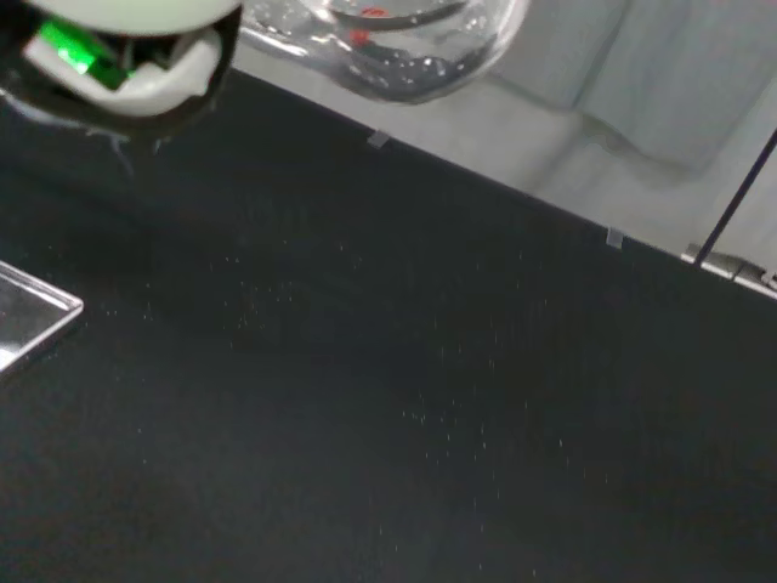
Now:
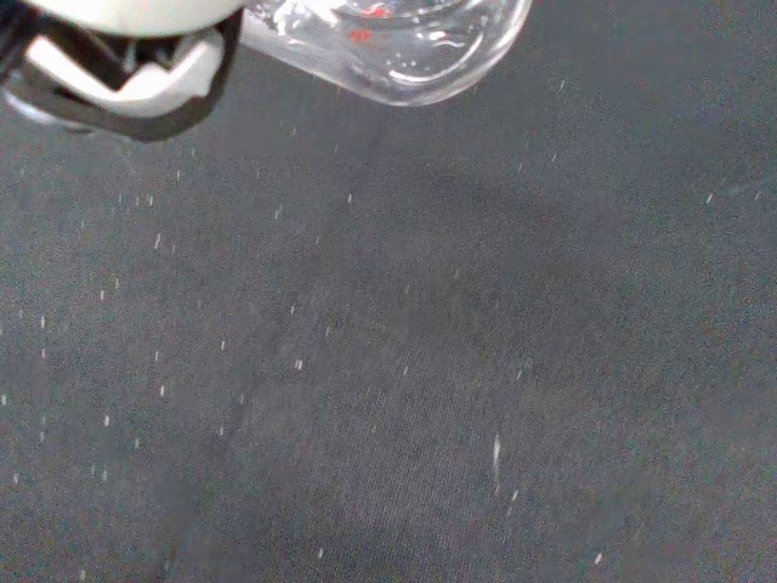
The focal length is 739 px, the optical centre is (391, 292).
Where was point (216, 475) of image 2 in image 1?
out of view
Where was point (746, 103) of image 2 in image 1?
out of view
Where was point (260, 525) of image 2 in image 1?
out of view
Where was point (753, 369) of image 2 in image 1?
out of view
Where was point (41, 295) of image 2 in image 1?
out of view
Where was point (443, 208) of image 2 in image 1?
out of view
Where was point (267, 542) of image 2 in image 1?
out of view
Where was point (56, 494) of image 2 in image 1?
out of view
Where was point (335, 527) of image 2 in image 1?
out of view
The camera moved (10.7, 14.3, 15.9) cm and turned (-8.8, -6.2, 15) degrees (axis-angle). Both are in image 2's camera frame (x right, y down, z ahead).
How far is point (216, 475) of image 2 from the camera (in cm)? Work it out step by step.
Match in image 1: out of view, so can't triangulate
Depth by eye ≈ 18.1 cm
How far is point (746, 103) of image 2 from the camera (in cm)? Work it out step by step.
Match in image 1: out of view, so can't triangulate
Depth by eye ≈ 29.2 cm
